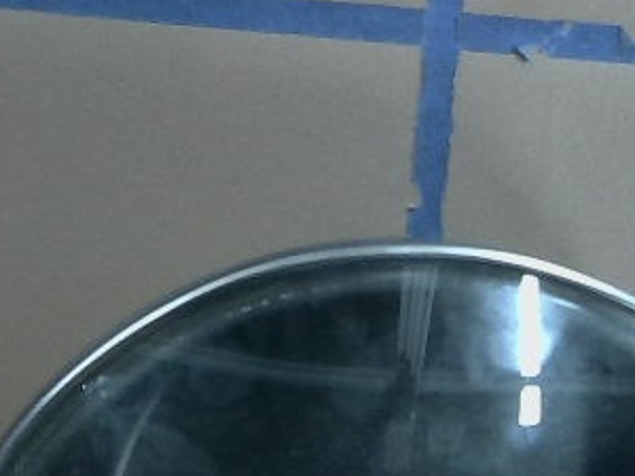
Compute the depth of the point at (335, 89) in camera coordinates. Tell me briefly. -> 26 cm.
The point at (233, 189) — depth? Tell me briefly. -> Estimated at 27 cm.
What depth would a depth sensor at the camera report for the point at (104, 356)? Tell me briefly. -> Looks like 22 cm.
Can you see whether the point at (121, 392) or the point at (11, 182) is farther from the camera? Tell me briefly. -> The point at (11, 182) sits farther back.
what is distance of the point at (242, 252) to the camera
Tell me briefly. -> Depth: 27 cm.
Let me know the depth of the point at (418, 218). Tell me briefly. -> About 26 cm from the camera.
